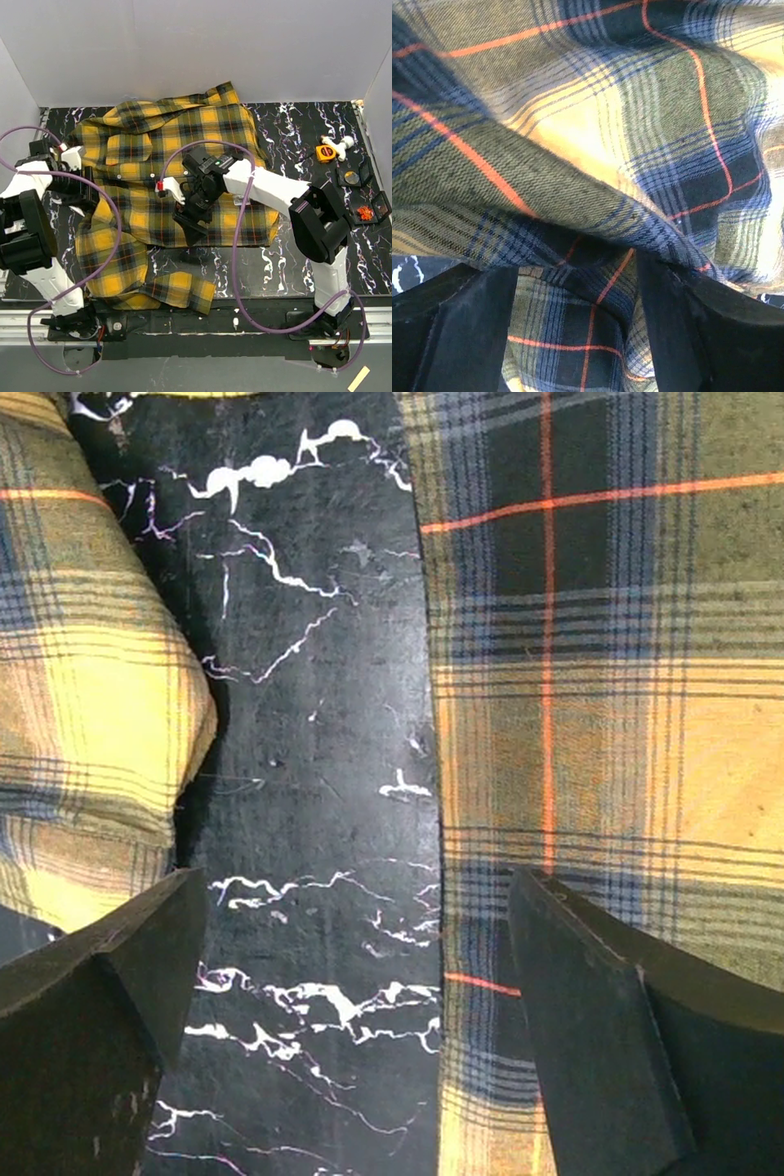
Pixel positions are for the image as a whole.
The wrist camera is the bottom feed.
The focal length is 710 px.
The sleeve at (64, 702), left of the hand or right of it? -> left
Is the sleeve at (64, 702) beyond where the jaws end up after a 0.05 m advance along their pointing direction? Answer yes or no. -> yes
